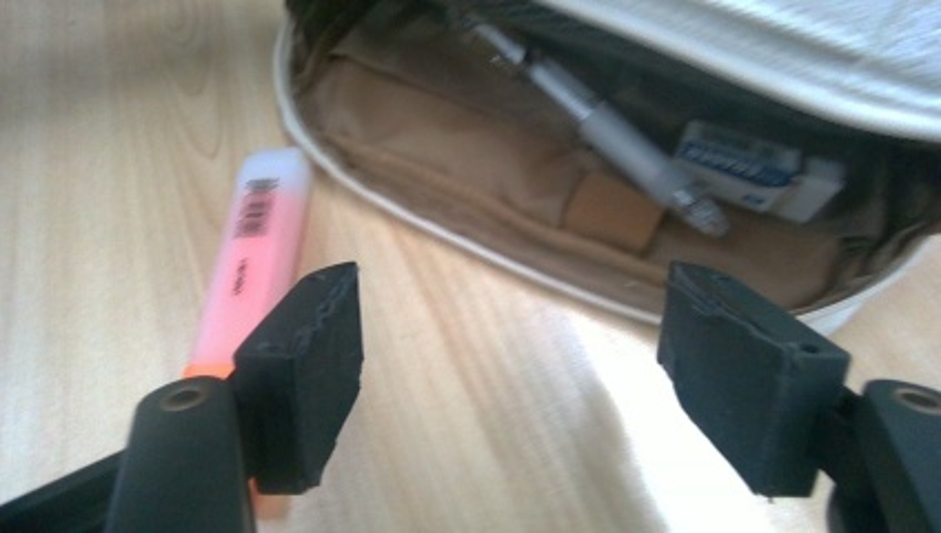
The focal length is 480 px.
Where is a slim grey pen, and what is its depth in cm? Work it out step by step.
Location: (615, 138)
Edge pixels: (584, 137), (611, 107)
Apparent size = √((611 - 584)² + (137 - 107)²) = 40 px
Actual size ≈ 1.2 cm
Depth = focal length × actual size / apparent size = 480 × 1.2 / 40 = 14.4 cm
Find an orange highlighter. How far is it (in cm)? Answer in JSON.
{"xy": [256, 260], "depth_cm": 15.1}
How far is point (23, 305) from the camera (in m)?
0.167
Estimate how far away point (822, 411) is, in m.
0.068
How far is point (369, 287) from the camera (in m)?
0.159
